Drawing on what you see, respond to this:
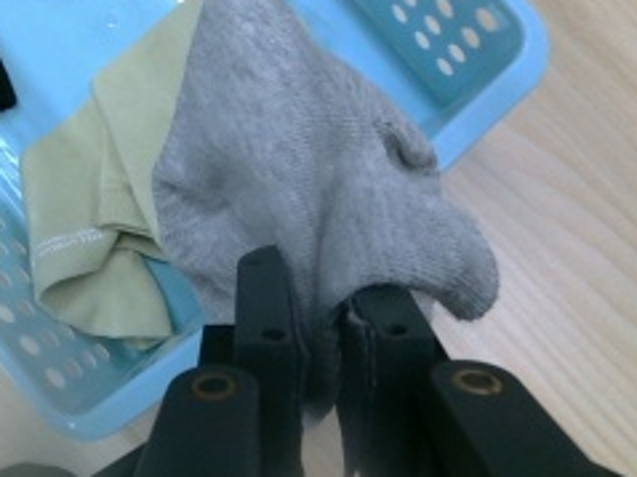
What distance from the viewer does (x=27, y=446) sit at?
0.265m

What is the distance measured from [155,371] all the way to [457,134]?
126 mm

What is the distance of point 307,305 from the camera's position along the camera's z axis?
105mm

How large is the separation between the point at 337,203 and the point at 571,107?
215 mm

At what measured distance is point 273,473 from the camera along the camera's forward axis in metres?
0.079

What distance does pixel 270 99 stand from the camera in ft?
0.340

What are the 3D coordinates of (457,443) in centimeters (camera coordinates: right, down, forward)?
(1.5, 2.3, 6.4)

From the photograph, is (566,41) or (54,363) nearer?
(54,363)

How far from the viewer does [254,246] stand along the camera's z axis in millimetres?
121

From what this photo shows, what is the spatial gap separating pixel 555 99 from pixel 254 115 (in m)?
0.217

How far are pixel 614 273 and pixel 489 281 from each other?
8.04 inches

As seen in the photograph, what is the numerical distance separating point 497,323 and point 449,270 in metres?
0.191

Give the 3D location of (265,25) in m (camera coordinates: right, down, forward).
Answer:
(-0.010, -0.039, 0.106)

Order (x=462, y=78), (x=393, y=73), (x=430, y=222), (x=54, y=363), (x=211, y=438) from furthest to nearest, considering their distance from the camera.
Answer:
(x=393, y=73)
(x=462, y=78)
(x=54, y=363)
(x=430, y=222)
(x=211, y=438)

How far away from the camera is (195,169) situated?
0.408 feet

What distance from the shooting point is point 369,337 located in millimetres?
82

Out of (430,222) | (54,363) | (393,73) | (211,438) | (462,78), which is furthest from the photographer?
(393,73)

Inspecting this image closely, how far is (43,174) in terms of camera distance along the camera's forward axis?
0.256 m

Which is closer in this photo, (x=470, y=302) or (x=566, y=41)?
(x=470, y=302)

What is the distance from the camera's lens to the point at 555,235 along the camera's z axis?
27.9 centimetres

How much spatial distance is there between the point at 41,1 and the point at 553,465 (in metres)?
0.297

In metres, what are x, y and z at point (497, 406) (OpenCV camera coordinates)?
(0.020, 0.019, 0.068)

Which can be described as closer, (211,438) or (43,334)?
(211,438)
